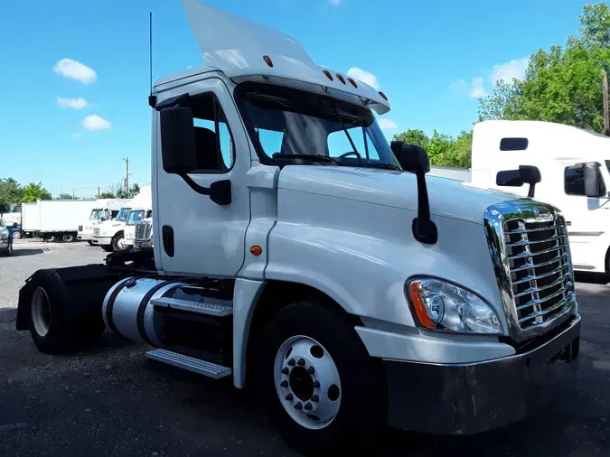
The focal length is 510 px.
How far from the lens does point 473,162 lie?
11641 millimetres

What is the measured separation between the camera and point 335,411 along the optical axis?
10.2 ft

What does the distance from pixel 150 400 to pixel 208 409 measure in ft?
1.96

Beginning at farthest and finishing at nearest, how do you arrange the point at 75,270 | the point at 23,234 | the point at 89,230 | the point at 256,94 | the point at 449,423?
the point at 23,234 > the point at 89,230 > the point at 75,270 > the point at 256,94 > the point at 449,423

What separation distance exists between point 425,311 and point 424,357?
246 millimetres

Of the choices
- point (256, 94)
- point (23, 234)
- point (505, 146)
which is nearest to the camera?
point (256, 94)

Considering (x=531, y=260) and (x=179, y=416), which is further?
(x=179, y=416)

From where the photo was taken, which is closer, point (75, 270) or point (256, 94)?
point (256, 94)

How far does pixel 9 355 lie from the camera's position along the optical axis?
6.00 meters

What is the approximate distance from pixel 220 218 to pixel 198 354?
3.57 feet

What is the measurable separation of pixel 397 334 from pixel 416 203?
780mm

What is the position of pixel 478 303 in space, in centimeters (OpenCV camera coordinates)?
(95, 41, 279)

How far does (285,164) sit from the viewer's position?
369 cm

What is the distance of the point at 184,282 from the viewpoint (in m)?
4.59

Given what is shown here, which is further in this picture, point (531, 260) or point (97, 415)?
point (97, 415)

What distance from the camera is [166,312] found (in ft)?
14.3

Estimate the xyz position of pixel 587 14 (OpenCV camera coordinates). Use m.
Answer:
(20.09, -15.18, 36.09)

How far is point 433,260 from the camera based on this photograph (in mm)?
2887

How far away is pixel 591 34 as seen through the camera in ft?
119

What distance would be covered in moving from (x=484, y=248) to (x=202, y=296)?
227 centimetres

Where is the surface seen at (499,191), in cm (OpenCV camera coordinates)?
(137, -26, 359)

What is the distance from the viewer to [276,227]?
3.52 metres

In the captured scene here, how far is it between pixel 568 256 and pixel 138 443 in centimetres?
340
